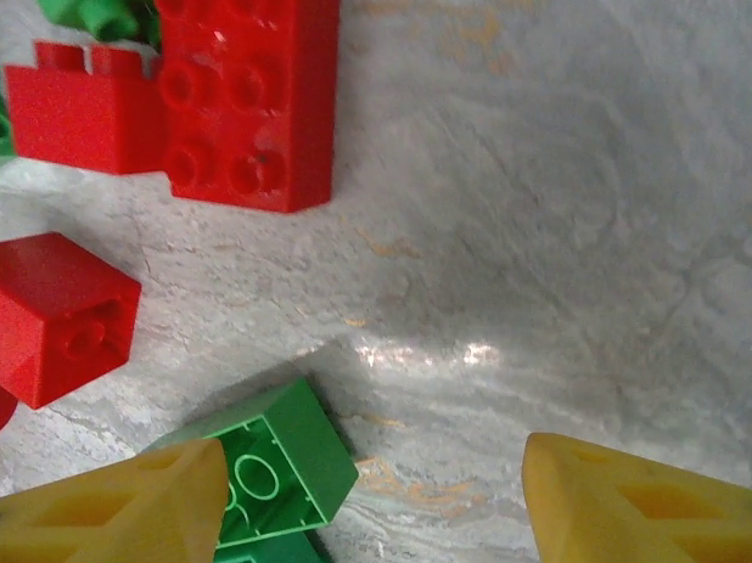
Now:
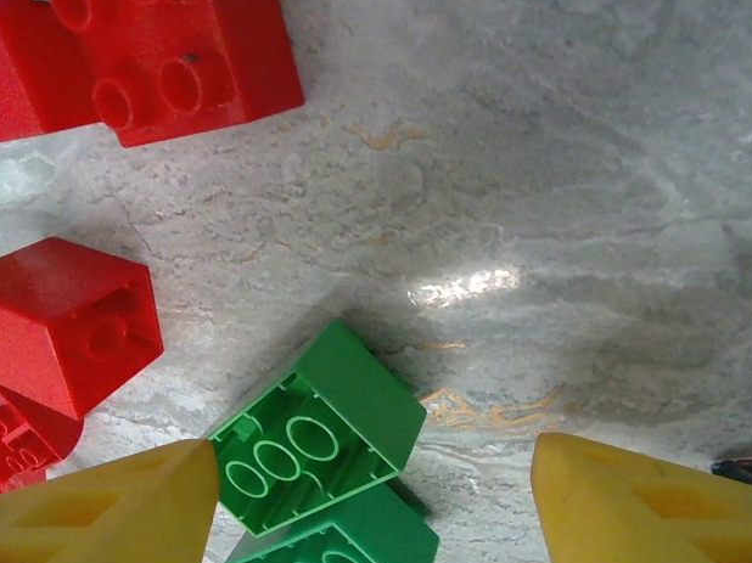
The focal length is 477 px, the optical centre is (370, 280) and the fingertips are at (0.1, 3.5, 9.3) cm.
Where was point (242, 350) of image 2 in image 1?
[206, 380]
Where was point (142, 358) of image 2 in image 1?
[107, 364]
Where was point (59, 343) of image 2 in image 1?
[46, 337]
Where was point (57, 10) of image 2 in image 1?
[164, 90]
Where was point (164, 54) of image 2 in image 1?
[239, 147]
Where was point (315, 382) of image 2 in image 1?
[275, 427]
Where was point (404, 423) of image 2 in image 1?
[339, 480]
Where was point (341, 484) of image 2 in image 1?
[268, 524]
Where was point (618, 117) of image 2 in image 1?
[561, 289]
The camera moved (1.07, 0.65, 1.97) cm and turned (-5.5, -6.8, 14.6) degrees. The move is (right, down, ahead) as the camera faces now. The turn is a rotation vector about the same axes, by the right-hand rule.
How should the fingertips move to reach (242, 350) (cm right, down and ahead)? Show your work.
Same point in image 1: (206, 380)
Lens distortion: small
Corrected for the turn = (206, 380) rotated by (5.5, 6.8, -14.6) degrees = (292, 360)
Shift in x = 292 − 242 = 50 px
Pixels from centre = 292 − 370 = -78 px
Depth = (focal length × move right − pixels from centre × move ahead) ÷ shift = (477 × 1.07 − (-78) × 1.97) ÷ 50 = (510.39 − (-153.66)) ÷ 50 = 664.05 ÷ 50 = 13.3 cm
Right of the camera = (x − centre x) × depth ÷ focal length = (242 − 370) × 13.3 ÷ 477 = -3.6 cm
Down from the camera = (y − centre y) × depth ÷ focal length = (350 − 280) × 13.3 ÷ 477 = 2.0 cm
From the fingertips = (right, down, depth) − fingertips = (-3.6, 2.0, 13.3) − (0.1, 3.5, 9.3) = (-3.7, -1.5, 4.0) cm
Would the fingertips close on that exact spot? no
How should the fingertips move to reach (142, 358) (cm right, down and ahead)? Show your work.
Same point in image 1: (107, 364)
Lens distortion: small
Corrected for the turn = (107, 364) rotated by (5.5, 6.8, -14.6) degrees = (201, 367)
Shift in x = 201 − 142 = 59 px
Pixels from centre = 201 − 370 = -169 px
Depth = (focal length × move right − pixels from centre × move ahead) ÷ shift = (477 × 1.07 − (-169) × 1.97) ÷ 59 = (510.39 − (-332.93)) ÷ 59 = 843.32 ÷ 59 = 14.3 cm
Right of the camera = (x − centre x) × depth ÷ focal length = (142 − 370) × 14.3 ÷ 477 = -6.8 cm
Down from the camera = (y − centre y) × depth ÷ focal length = (358 − 280) × 14.3 ÷ 477 = 2.3 cm
From the fingertips = (right, down, depth) − fingertips = (-6.8, 2.3, 14.3) − (0.1, 3.5, 9.3) = (-6.9, -1.2, 5.0) cm
Would the fingertips close on that exact spot? no
